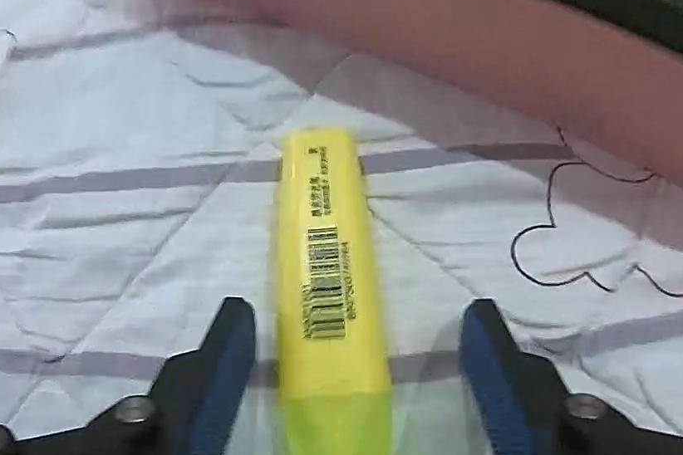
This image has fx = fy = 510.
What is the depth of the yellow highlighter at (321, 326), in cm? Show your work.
Physical size ≈ 2.4 cm
Edge pixels: (277, 329), (381, 323)
Apparent size = √((381 - 277)² + (329 - 323)²) = 104 px
Depth = focal length × physical size / apparent size = 510 × 2.4 / 104 = 11.8 cm
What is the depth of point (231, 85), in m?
0.17
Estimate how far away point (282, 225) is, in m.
0.13
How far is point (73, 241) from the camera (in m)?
0.14
